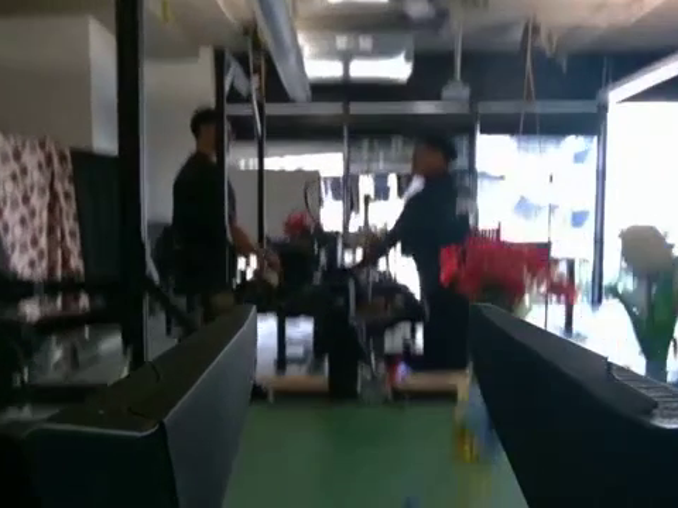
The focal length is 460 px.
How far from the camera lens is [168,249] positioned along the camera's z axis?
2.105 metres

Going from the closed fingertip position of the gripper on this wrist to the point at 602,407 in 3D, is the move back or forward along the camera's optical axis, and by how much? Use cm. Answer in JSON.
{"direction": "back", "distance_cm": 4.6}

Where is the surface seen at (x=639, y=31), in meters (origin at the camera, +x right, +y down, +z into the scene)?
(2.599, -1.926, 3.954)

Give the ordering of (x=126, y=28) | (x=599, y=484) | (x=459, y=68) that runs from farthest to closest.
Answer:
1. (x=459, y=68)
2. (x=126, y=28)
3. (x=599, y=484)

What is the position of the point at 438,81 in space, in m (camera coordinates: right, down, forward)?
(0.902, -1.571, 4.152)

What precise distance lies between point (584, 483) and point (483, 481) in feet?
1.941

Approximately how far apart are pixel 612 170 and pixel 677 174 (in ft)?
1.669

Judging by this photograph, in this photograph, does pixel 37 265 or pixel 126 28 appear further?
pixel 37 265

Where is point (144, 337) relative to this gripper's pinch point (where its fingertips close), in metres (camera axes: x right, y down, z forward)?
(-0.348, 0.129, 0.685)

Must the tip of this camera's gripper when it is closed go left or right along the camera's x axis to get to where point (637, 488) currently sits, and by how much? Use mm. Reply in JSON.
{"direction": "right", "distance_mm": 30}

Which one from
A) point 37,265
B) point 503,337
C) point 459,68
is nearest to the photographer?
point 503,337

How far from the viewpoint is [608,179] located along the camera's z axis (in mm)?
4347

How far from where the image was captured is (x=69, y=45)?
372.2 centimetres

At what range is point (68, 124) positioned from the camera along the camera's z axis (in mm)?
3756

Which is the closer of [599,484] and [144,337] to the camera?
[599,484]

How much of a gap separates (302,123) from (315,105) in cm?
20.1

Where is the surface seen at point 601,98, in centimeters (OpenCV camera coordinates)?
(247.4, -147.5, 432.5)

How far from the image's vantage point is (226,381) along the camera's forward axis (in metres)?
0.081

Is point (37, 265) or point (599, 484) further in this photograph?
point (37, 265)

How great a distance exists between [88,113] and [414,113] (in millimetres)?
2814

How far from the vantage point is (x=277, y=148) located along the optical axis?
3929 millimetres

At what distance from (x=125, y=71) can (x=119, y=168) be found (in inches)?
6.27

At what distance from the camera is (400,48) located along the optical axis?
3824mm

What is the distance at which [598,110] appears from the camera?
435.0 cm

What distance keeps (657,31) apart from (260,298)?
476.2cm

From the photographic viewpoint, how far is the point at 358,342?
2.525ft

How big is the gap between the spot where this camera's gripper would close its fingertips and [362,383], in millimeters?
735
